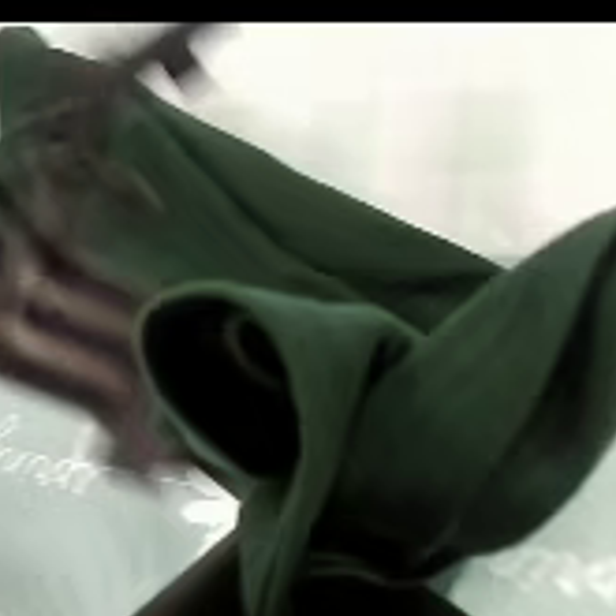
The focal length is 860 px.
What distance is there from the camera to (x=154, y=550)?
1.586ft

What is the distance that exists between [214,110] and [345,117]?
3.19 inches

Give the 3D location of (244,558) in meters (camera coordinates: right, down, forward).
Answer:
(-0.013, 0.050, 0.169)

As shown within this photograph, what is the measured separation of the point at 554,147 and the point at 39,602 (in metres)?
0.398

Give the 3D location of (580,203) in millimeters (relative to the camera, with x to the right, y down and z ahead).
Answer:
(123, -47, 404)

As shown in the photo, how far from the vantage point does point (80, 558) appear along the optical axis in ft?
1.664

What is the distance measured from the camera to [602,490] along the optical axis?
1.264ft

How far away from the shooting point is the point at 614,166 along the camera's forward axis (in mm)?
399

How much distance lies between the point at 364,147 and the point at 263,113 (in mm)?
64

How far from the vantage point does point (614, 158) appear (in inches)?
15.75

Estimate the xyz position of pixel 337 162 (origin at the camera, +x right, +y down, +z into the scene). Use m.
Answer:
(0.015, -0.076, 0.459)

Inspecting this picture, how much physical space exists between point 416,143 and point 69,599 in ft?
1.103

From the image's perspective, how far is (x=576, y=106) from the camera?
409 millimetres

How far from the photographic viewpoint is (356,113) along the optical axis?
0.456 meters

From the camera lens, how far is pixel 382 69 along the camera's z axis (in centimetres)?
45.1

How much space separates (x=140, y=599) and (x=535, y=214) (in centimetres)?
30.4

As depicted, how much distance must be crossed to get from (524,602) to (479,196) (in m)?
0.193

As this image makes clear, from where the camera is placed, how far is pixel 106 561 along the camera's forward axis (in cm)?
49.8
